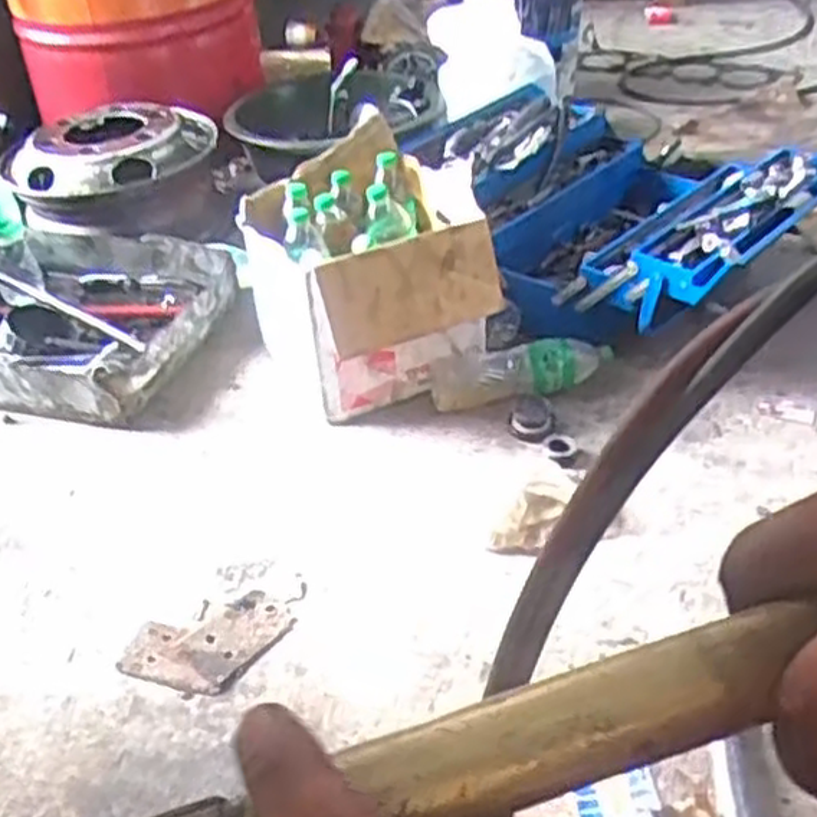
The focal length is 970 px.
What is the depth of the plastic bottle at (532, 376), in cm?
144.0
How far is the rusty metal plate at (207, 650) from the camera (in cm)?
113.9
